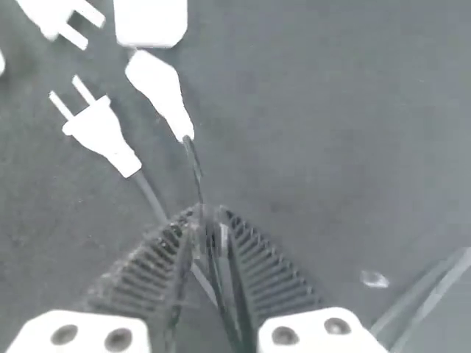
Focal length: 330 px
Q: I need the width of the held plug located at (155, 84). (Unit: centimeters) Answer in JSON.
A: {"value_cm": 1.9}
Q: What is the real-world size of the held plug located at (155, 84) at its longest? (Unit: centimeters) Answer in JSON.
A: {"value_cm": 4.8}
Q: Could you estimate how far the held plug located at (155, 84) is from the camera? (Unit: centimeters) Answer in JSON.
A: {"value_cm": 18.0}
